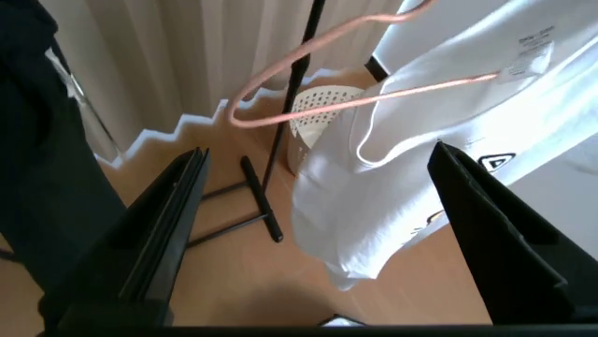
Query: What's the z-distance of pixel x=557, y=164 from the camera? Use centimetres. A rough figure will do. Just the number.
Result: 116
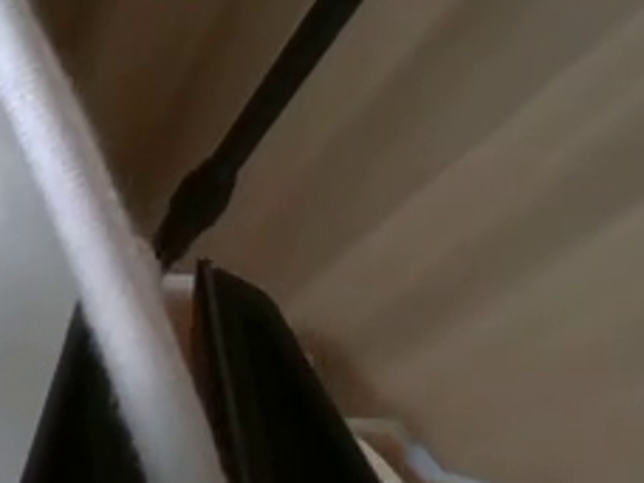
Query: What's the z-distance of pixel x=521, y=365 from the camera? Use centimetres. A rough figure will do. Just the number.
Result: 133
